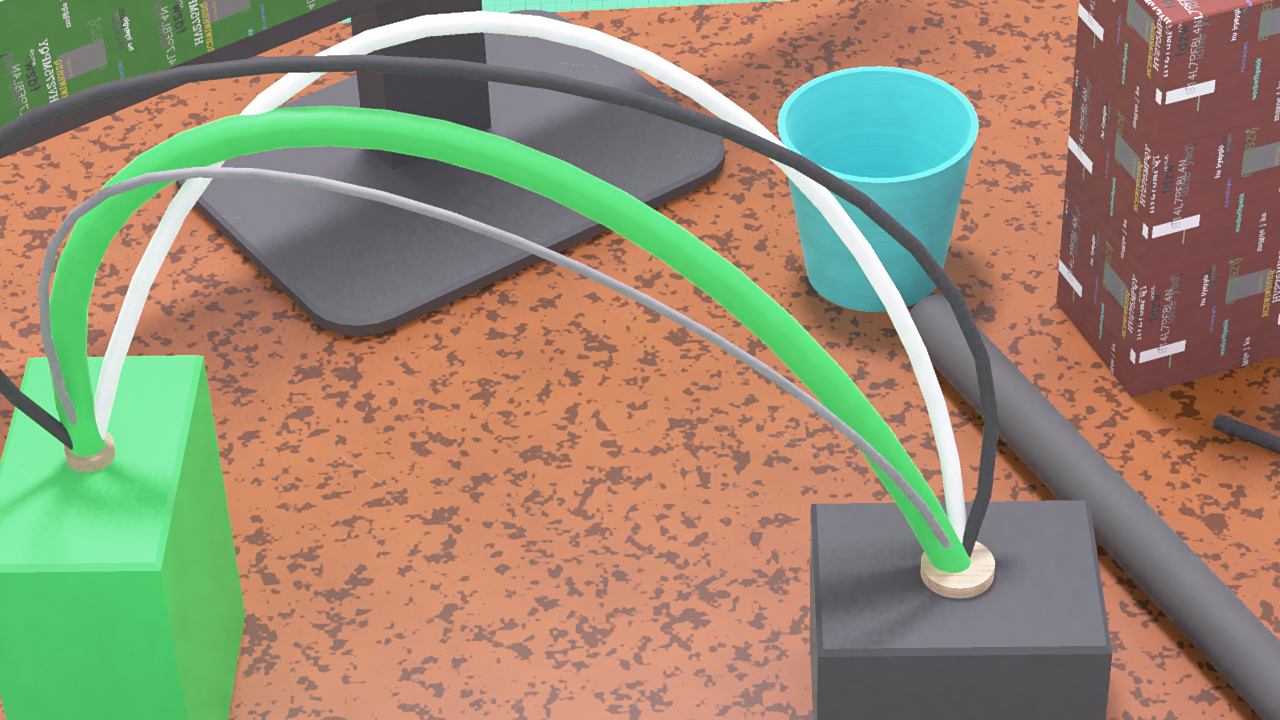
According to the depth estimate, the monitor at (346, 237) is 1.33 m from the camera.
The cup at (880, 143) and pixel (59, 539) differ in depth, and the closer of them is pixel (59, 539).
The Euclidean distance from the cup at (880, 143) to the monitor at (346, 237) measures 0.24 m.
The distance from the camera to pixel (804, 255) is 1.30 m.
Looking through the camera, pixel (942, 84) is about 1.29 m away.
